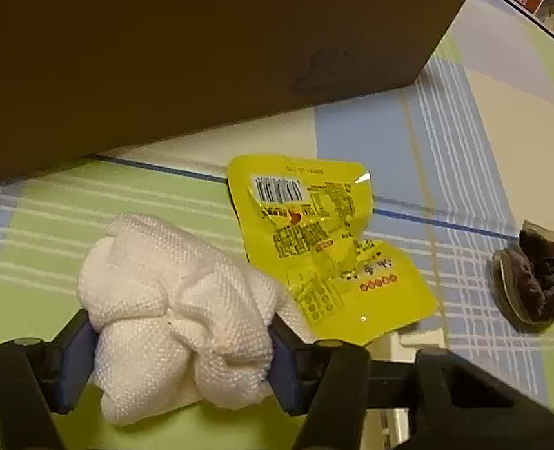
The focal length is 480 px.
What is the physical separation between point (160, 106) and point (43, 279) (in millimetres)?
95

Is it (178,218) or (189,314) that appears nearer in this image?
(189,314)

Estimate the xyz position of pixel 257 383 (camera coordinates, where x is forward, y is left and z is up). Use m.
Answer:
(0.132, 0.004, -0.045)

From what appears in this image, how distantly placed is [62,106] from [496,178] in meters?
0.282

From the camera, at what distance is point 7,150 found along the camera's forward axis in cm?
18.2

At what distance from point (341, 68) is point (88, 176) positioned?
0.507 feet

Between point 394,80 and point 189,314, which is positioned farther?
point 394,80

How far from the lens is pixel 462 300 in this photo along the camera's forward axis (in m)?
0.249

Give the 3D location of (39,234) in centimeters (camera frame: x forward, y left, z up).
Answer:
(19.2, 10.3, -0.5)

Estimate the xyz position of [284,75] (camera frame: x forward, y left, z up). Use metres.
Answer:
(0.247, -0.005, 0.078)

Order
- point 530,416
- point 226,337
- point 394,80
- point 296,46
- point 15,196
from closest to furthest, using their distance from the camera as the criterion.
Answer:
point 530,416, point 226,337, point 15,196, point 296,46, point 394,80

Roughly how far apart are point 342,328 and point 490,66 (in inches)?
13.17

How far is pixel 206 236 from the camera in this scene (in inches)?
8.69

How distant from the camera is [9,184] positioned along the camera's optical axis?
19.9 cm

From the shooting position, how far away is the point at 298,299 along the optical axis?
20.7 cm

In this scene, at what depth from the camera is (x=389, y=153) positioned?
290mm

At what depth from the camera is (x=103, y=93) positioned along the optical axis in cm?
18.6

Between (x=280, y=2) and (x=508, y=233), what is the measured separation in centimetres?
20.5

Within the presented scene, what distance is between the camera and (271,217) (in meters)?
0.227

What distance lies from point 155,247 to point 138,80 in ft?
0.291

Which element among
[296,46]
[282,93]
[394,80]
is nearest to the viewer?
[296,46]

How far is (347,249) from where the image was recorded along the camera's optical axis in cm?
21.6

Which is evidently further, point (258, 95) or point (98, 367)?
point (258, 95)
